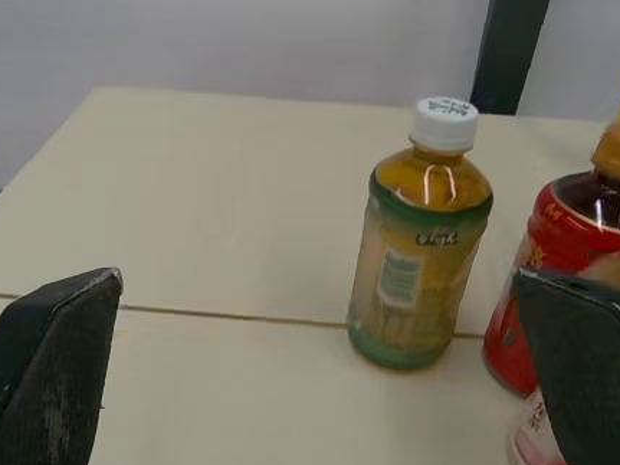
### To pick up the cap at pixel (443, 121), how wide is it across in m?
roughly 0.027 m

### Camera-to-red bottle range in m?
roughly 0.254 m

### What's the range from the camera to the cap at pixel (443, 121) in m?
roughly 0.252 m

